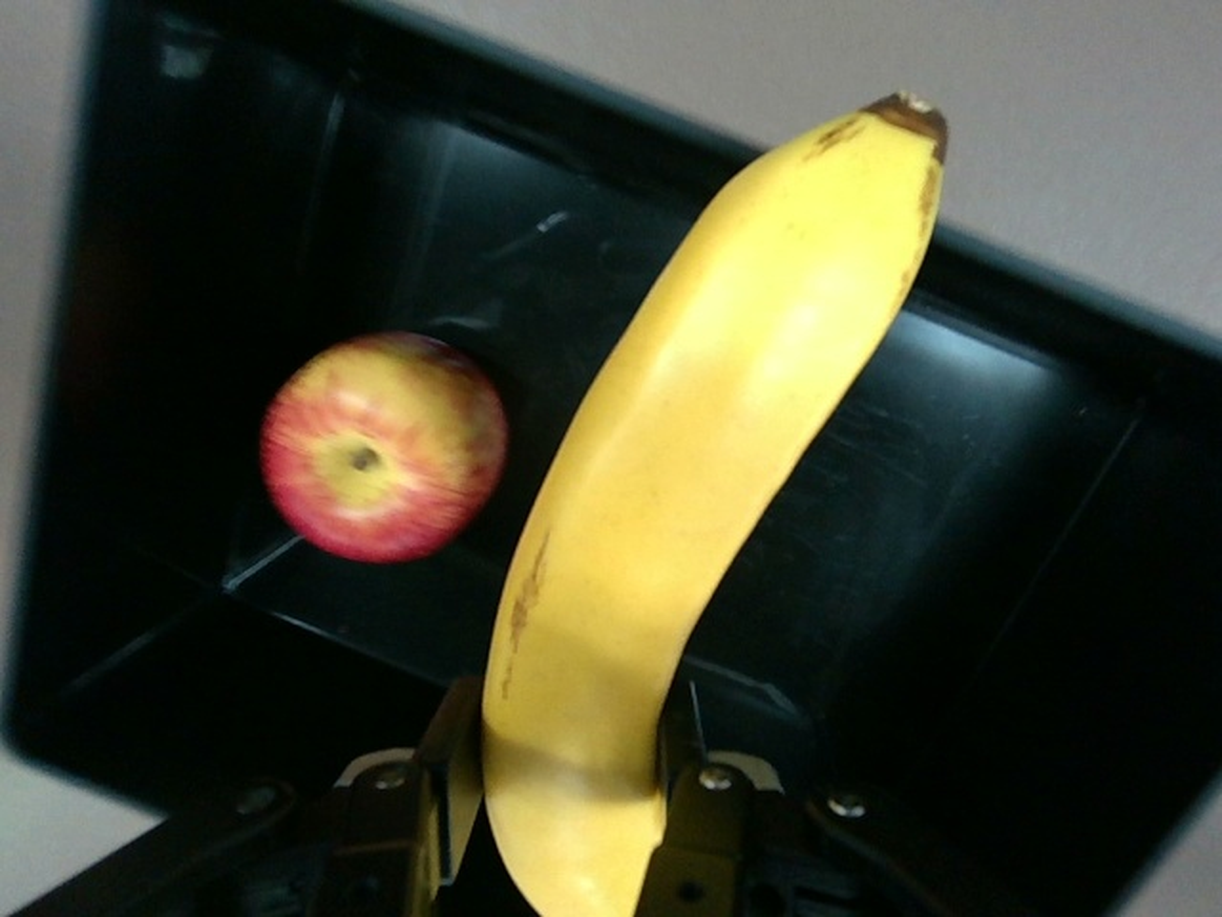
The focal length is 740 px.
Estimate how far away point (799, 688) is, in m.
0.296
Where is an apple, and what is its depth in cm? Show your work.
Location: (384, 438)
Edge pixels: (297, 532), (470, 359)
Span in pixels = √((470 - 297)² + (532 - 359)²) = 245 px
True span ≈ 7.7 cm
Distance from the camera = focal length · true span / span in pixels = 740 · 7.7 / 245 = 23.3 cm
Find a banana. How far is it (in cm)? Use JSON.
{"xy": [749, 339], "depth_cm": 10.9}
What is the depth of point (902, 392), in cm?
26.0
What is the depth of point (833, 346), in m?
0.109
